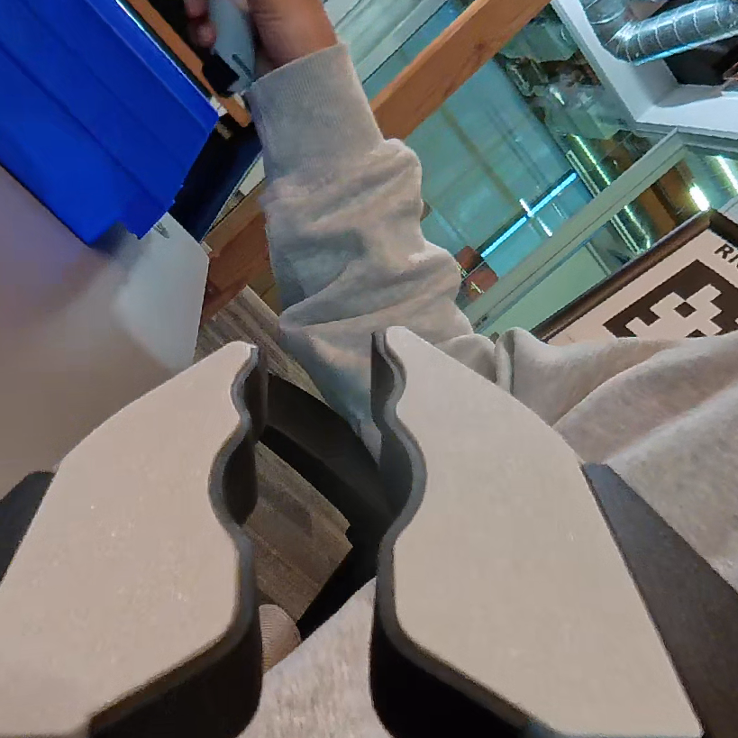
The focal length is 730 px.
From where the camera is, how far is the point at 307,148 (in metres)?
0.446

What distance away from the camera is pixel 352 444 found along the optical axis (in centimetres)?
47.0

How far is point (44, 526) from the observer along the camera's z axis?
0.082 m

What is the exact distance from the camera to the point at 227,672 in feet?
0.227

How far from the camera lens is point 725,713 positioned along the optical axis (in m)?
0.066

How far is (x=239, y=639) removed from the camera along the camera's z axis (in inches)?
2.77
